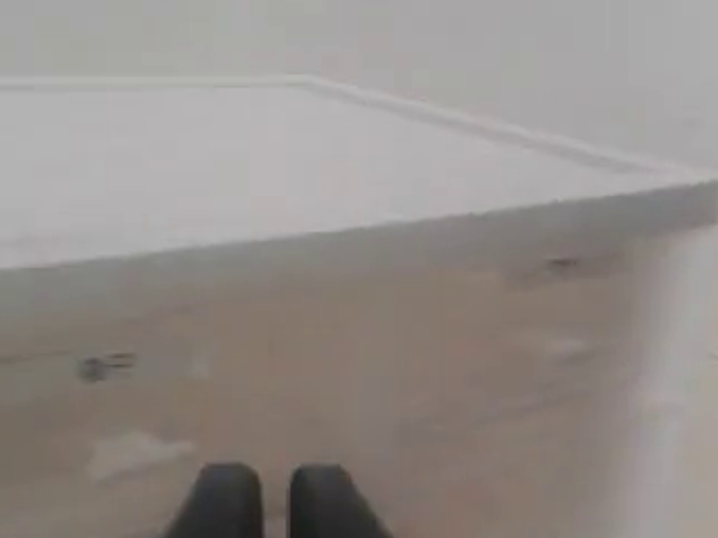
From the camera's point of view, how much farther is the spot at <714, 444> than the spot at <19, 424>? I need it in centimetres. Roughly is fine. -> 49
The spot at <581, 59> and the spot at <347, 253>: which of them is farther from the lens? -> spot at <581, 59>
What's the depth to the spot at <669, 113>? I need it in centimetres. Roughly is fine. -> 126
Guess how far the spot at <685, 201> is from the lens. I need it in centimetres. Roughly is fine. -> 45
Depth to the spot at <559, 354>, please. I need it in centimetres. Roughly is fine. -> 43
Work out how far the spot at <559, 354> is from the spot at <714, 444>. I need it in centimetres. Roughly is fine. -> 36
